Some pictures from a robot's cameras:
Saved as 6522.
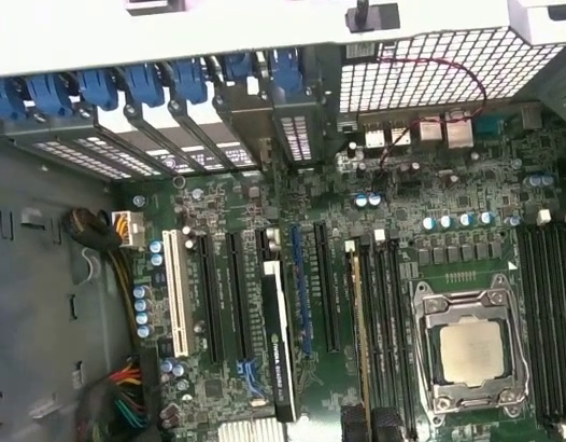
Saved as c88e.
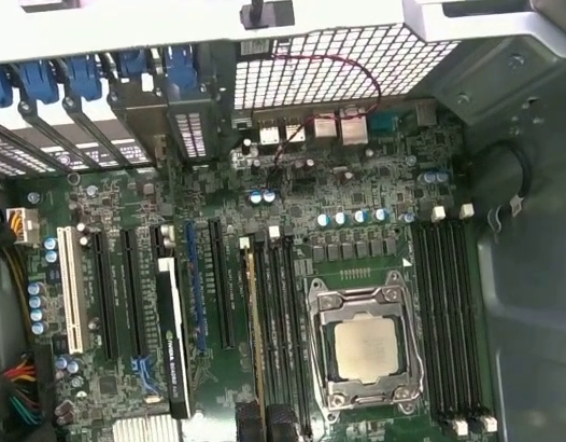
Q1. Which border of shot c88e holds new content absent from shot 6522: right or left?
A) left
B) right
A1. B

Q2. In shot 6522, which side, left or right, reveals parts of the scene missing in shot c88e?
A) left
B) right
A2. A

